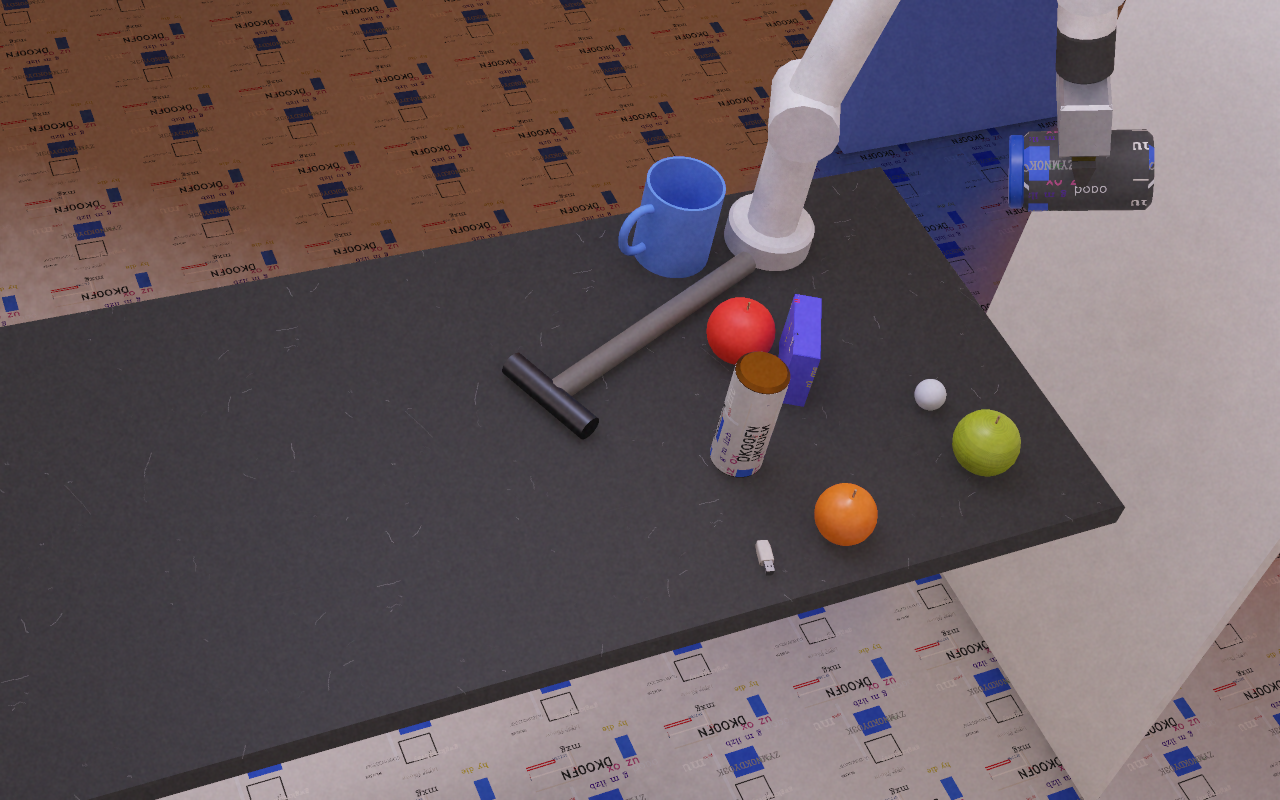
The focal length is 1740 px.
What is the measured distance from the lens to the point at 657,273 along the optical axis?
1.884 metres

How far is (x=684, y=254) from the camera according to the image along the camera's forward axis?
1860 mm

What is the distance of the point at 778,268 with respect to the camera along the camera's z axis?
1910mm

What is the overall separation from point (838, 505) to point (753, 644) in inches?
36.78

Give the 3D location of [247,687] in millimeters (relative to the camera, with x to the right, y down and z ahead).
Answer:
(-333, 244, 1477)

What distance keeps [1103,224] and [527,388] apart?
83.7 cm

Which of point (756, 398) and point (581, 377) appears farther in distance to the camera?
point (581, 377)

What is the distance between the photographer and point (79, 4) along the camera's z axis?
324.1cm

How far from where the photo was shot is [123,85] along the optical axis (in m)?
3.115

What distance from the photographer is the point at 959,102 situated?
3333 millimetres

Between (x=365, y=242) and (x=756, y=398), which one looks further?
(x=365, y=242)

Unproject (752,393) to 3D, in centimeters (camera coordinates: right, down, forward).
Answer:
(10.5, -0.6, 162.0)

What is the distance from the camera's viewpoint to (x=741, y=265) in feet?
6.170

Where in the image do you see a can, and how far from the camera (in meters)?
(749, 413), 1.640 meters

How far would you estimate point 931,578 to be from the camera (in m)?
2.677

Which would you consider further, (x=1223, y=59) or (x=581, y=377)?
(x=1223, y=59)

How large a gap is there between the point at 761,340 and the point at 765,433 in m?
0.142

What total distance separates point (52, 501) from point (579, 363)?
0.518m

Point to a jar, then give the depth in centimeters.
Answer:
[1056, 179], 179.0 centimeters
